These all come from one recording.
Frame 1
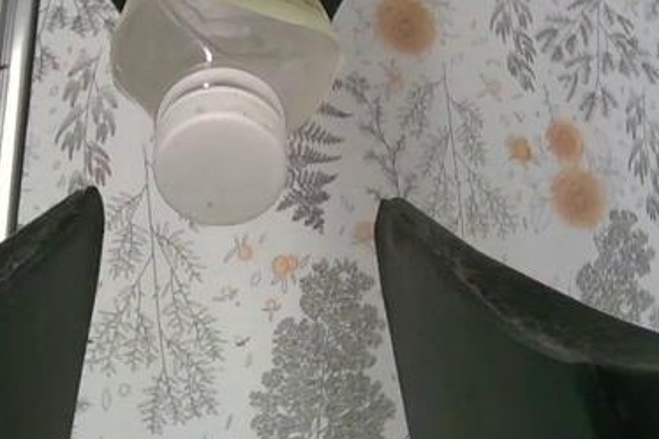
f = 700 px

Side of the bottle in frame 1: left.
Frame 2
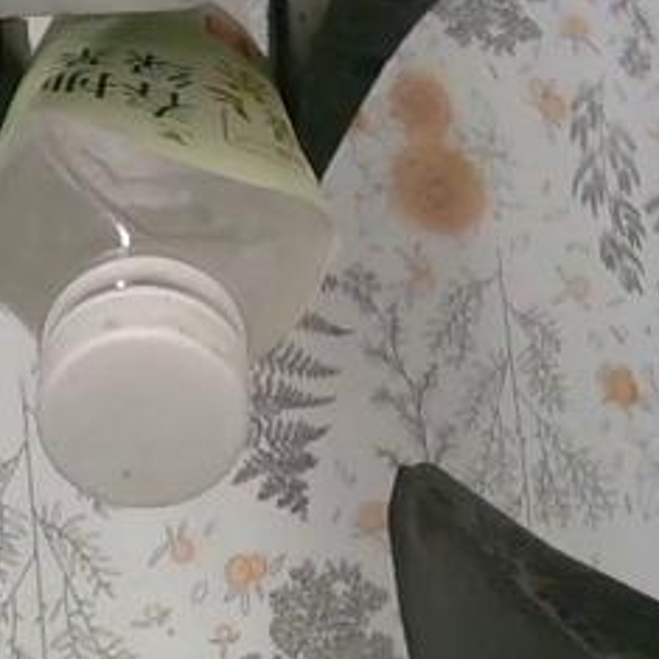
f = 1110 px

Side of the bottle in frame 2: left.
